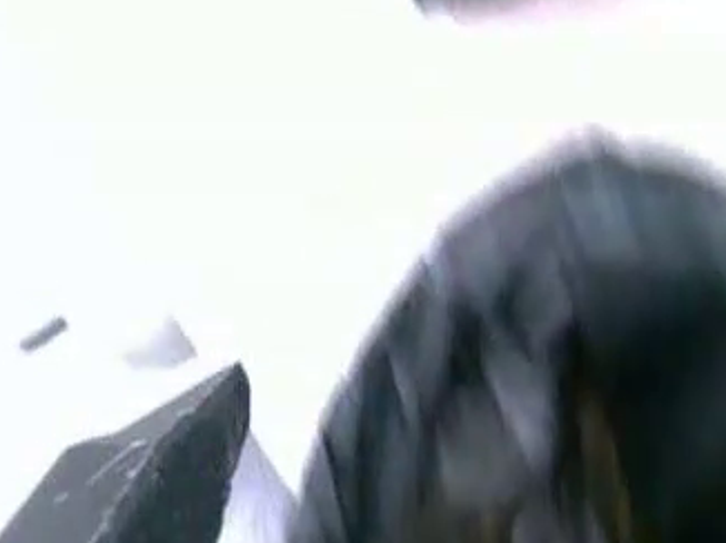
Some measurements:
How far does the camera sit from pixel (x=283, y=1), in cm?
56.9 centimetres
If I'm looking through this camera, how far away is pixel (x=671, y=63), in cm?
46.8 centimetres
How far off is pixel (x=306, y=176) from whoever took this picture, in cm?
64.3 centimetres
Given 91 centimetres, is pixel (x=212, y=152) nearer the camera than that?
yes
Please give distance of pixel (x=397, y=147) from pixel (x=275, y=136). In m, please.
0.109 metres
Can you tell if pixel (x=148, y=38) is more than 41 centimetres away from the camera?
yes
